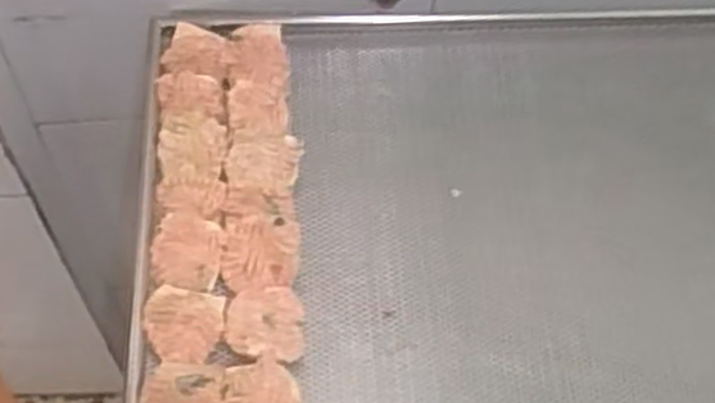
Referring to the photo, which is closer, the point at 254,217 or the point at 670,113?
the point at 254,217

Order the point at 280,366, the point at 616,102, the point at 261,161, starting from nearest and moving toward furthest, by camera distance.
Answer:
the point at 280,366 < the point at 261,161 < the point at 616,102

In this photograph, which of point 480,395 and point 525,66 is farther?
point 525,66

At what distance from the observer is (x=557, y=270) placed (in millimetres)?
708

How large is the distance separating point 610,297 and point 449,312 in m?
0.120

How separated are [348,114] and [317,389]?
245 millimetres

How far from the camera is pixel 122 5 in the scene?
83.6 cm

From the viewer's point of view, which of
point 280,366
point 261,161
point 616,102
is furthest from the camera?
point 616,102

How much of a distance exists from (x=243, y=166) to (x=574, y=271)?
0.265 metres

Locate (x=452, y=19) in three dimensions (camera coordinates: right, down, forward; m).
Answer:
(0.082, -0.157, 0.804)

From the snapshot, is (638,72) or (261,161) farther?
(638,72)

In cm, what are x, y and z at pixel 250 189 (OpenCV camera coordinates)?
(-8.1, -0.9, 69.5)

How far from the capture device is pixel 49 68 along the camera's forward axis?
898 mm

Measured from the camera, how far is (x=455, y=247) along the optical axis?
2.366 feet

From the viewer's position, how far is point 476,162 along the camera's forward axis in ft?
2.514

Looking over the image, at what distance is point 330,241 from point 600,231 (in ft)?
0.688

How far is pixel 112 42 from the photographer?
87.2 cm

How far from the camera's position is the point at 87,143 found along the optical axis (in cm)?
100.5

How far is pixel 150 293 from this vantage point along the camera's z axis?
65.2 centimetres

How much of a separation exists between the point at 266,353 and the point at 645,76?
414 millimetres

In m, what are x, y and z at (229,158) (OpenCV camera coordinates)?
(-0.099, -0.033, 0.712)

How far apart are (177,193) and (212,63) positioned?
132mm

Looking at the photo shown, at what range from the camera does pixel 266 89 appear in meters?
0.750
